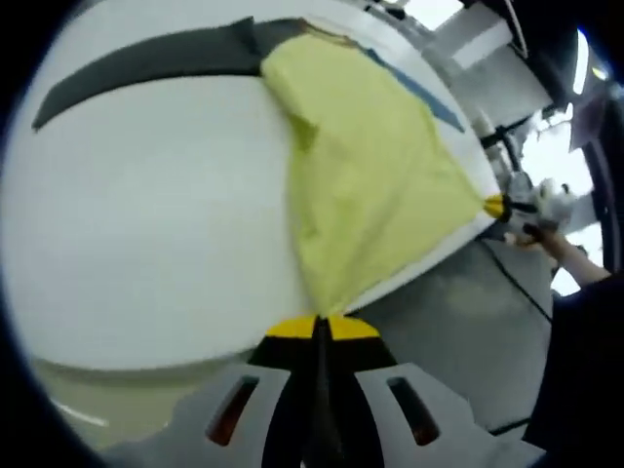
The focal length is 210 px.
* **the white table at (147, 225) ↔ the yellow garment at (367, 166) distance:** 19.0 cm
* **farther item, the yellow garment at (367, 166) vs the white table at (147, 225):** the yellow garment
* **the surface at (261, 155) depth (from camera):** 14.5 cm
